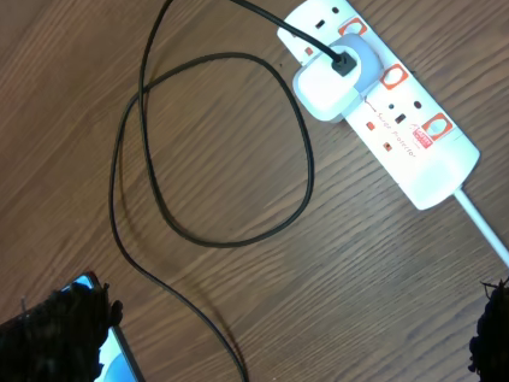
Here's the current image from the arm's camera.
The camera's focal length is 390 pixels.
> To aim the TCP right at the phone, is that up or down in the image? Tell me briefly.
Move down in the image.
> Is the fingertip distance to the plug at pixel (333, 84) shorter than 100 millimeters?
no
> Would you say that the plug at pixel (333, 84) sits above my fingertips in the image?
Yes.
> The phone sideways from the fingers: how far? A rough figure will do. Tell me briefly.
Estimate: 211 millimeters left.
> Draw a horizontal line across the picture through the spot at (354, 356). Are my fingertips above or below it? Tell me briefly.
In the picture, the fingertips are above the spot at (354, 356).
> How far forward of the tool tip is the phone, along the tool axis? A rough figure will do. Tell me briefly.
Close to 234 millimeters.
